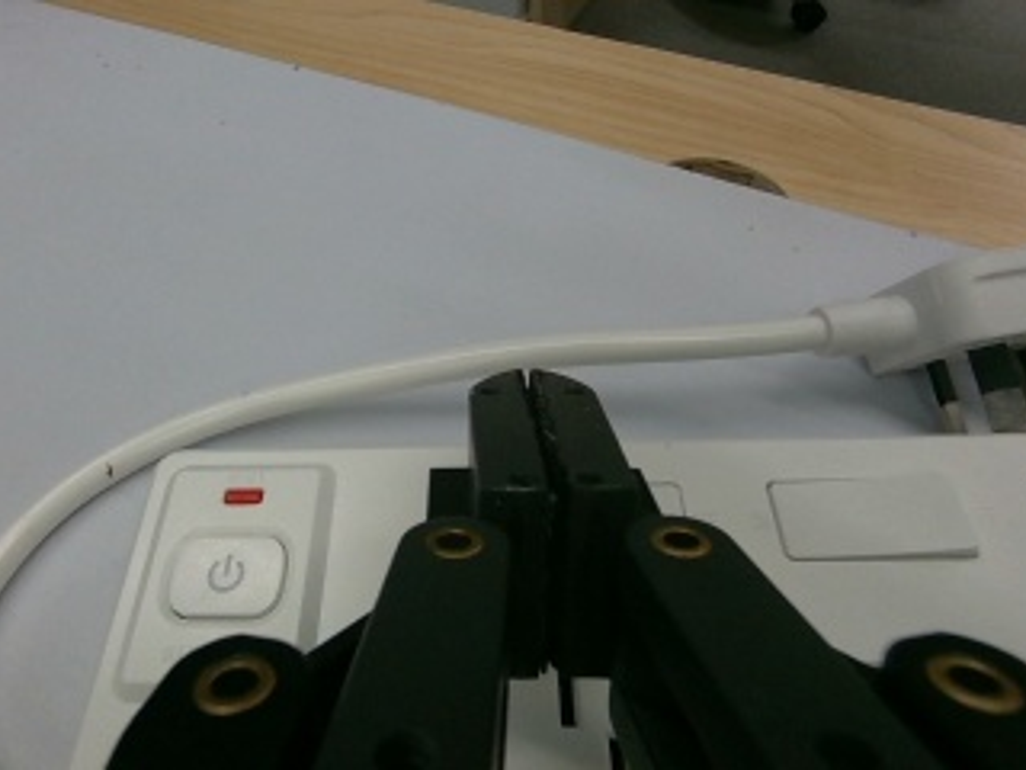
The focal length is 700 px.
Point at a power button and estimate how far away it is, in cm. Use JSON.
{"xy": [226, 575], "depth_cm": 10.9}
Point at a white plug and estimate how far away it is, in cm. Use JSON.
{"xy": [992, 306], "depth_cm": 12.7}
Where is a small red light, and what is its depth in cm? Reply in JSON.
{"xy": [238, 495], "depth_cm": 11.7}
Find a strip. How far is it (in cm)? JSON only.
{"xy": [851, 524], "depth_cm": 11.0}
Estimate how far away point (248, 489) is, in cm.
11.7
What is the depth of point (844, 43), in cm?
139.4
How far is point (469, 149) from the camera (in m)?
0.213
